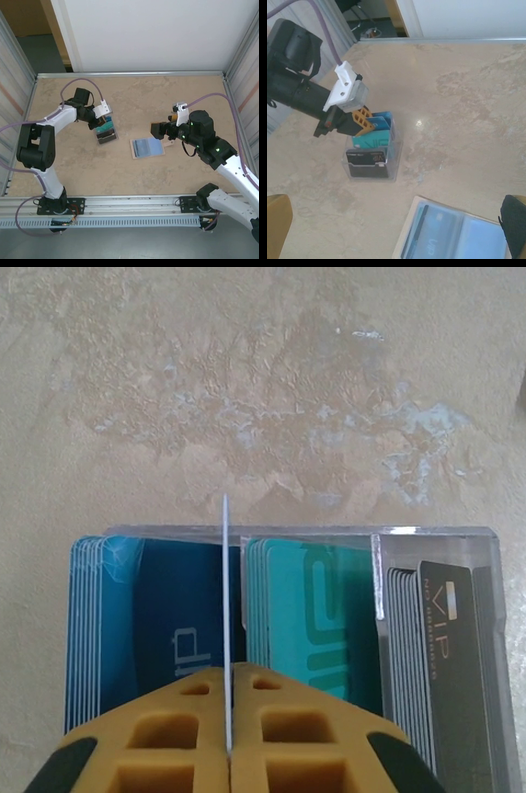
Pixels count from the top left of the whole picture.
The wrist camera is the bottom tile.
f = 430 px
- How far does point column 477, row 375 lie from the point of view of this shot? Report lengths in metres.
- Around 0.174 metres
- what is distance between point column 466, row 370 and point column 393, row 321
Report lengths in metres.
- Around 0.035 metres
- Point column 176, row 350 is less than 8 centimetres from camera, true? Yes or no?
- No
